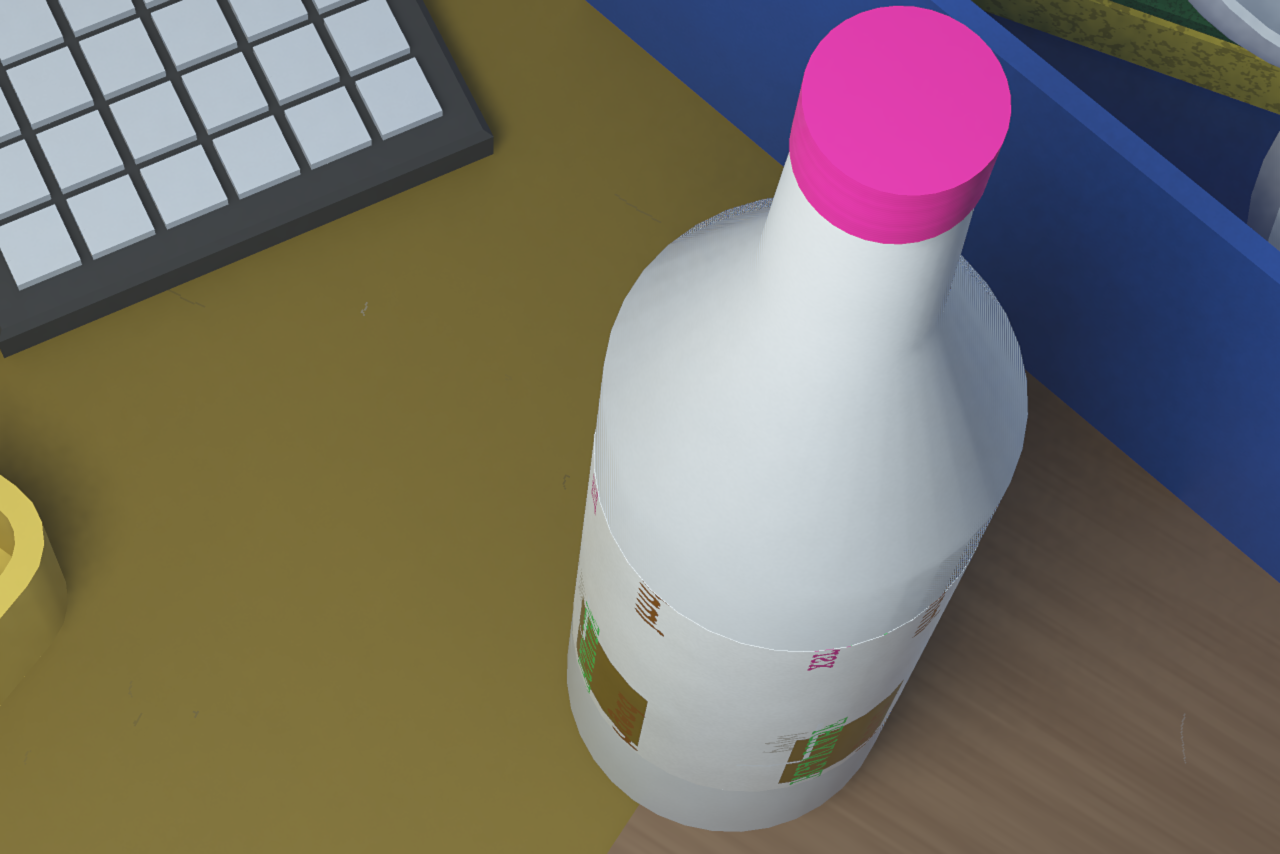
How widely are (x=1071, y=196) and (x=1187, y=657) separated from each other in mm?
126

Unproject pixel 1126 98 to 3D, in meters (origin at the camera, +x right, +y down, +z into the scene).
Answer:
(0.124, -0.083, 0.767)

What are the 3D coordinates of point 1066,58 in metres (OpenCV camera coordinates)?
(0.109, -0.094, 0.770)

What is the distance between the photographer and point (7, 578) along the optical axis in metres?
0.66

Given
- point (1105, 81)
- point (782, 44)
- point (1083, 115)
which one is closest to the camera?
point (1083, 115)

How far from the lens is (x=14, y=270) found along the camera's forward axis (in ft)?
2.36

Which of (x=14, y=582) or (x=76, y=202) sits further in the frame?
(x=76, y=202)

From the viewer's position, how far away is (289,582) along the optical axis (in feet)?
2.34

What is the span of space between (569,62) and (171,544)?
0.525ft

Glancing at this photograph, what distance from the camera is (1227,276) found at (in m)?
0.64

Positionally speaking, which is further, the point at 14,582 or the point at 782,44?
the point at 782,44

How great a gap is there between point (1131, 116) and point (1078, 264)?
9.8cm

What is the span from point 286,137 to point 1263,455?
246 millimetres

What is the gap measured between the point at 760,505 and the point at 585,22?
11.27 inches

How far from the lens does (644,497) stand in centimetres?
52.7

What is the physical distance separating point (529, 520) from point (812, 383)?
0.796 feet

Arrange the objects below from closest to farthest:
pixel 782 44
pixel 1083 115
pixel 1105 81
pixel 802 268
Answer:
pixel 802 268 → pixel 1083 115 → pixel 782 44 → pixel 1105 81

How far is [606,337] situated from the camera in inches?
29.14

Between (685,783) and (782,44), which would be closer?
(685,783)

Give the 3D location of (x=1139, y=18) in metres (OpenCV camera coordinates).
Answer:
(0.124, -0.101, 0.748)

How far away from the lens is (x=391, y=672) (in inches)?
27.86

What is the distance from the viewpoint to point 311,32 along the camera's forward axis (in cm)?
74.5

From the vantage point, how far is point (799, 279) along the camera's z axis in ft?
1.52
